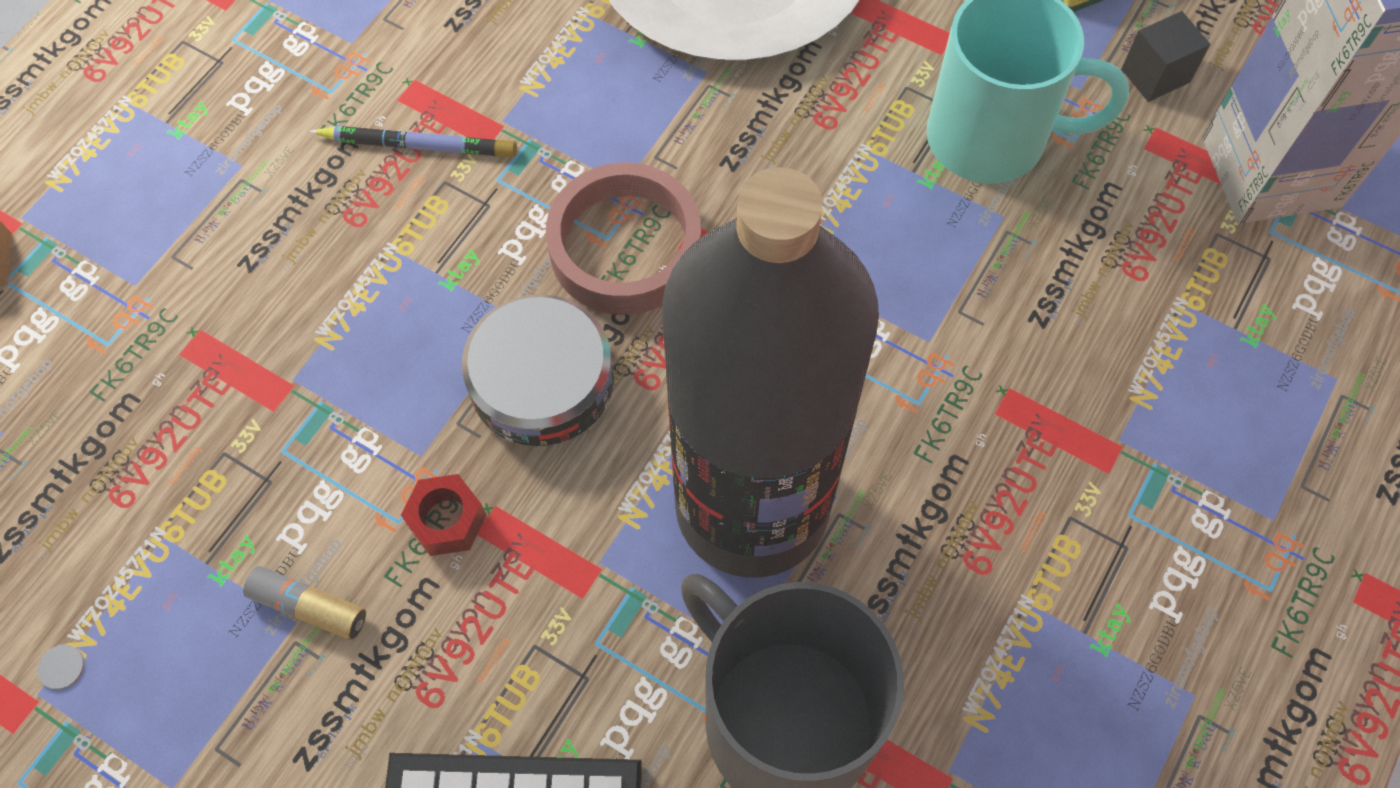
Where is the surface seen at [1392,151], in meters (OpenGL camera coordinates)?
(0.443, 0.155, -0.840)

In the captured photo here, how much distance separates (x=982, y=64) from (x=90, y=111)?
22.85 inches

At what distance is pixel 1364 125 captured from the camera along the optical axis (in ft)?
2.413

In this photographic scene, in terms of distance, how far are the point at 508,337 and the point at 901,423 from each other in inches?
9.15

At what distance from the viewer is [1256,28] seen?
2.892 ft

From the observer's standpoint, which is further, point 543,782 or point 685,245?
point 685,245

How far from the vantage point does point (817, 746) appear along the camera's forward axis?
0.684m

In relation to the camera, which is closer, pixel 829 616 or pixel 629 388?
pixel 829 616

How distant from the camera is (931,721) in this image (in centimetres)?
69.3

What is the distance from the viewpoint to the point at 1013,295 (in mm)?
798

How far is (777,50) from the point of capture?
2.799ft

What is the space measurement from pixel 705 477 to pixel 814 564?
0.146 m

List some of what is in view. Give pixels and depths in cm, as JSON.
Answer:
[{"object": "battery", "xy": [304, 602], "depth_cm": 70.3}, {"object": "can", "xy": [538, 370], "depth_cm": 74.0}]

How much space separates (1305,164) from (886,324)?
0.848 feet

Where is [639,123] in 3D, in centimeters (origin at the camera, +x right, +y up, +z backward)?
(-3.9, 17.6, -85.2)

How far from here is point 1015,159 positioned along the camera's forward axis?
2.657ft

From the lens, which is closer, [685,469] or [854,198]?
[685,469]

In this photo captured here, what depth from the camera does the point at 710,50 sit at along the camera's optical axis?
33.66 inches
